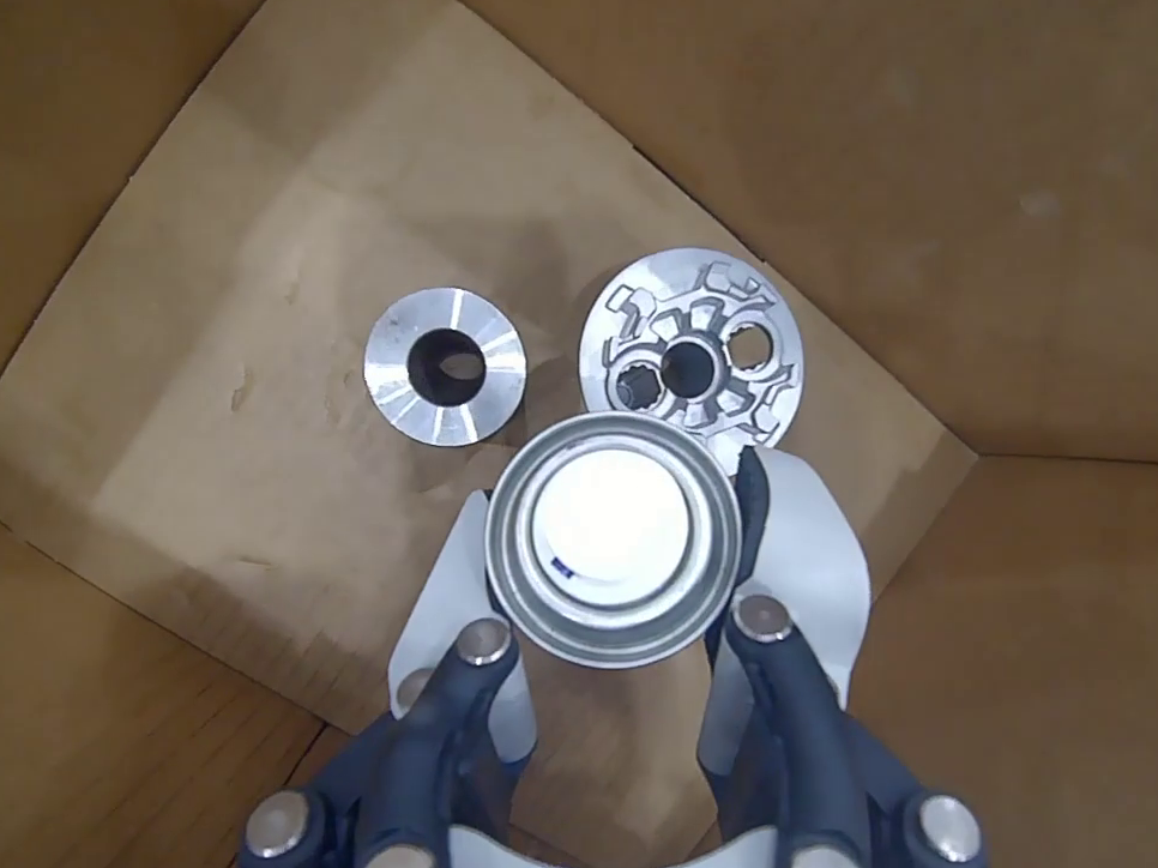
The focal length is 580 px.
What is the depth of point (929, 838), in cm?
6.3
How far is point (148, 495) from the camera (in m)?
0.178
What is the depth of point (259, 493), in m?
0.184
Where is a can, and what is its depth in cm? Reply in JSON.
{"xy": [609, 535], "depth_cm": 10.1}
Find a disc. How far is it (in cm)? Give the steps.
Pixel: (634, 326)
Endpoints: (593, 305), (801, 393)
Size in pixels = √((801 - 593)² + (393 - 305)²) = 226 px
Actual size ≈ 6.9 cm
Depth = focal length × actual size / size in pixels = 580 × 6.9 / 226 = 17.7 cm
